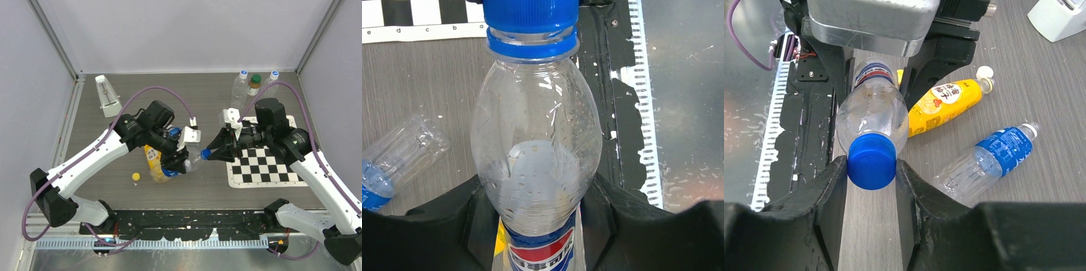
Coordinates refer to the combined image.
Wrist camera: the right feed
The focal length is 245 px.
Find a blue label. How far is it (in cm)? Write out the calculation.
Pixel: (1008, 148)
Edge pixels: (994, 132), (1020, 162)
Apparent size = sqrt((1020 - 994)^2 + (162 - 132)^2) = 40 px
Actual size ≈ 6.1 cm
Distance = focal length * actual size / apparent size = 245 * 6.1 / 40 = 37.4 cm
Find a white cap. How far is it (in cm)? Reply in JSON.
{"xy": [985, 72], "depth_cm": 48.9}
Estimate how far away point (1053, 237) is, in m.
0.032
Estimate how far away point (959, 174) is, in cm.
37.3
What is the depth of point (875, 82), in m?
0.197
